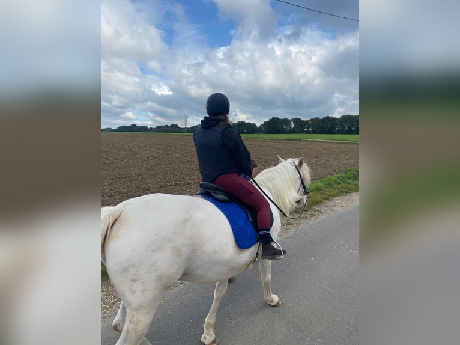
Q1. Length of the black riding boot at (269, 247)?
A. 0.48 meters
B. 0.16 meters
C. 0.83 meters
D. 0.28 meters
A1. D

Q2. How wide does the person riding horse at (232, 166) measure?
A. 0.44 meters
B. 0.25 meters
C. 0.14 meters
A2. A

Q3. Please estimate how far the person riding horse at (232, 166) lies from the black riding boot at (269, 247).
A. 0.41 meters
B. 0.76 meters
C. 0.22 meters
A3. B

